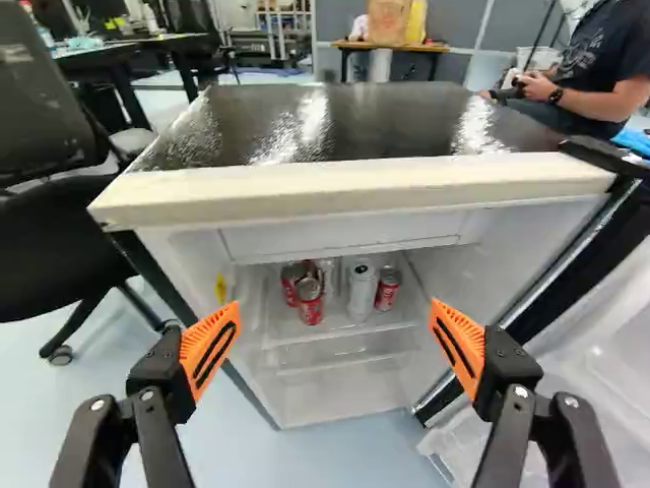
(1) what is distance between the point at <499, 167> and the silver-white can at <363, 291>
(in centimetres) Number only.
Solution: 30.8
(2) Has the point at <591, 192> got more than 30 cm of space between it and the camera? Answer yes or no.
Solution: No
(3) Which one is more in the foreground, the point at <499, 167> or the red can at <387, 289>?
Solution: point at <499, 167>
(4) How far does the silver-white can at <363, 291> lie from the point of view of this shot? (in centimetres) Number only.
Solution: 45.5
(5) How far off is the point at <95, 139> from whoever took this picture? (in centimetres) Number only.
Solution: 64.8
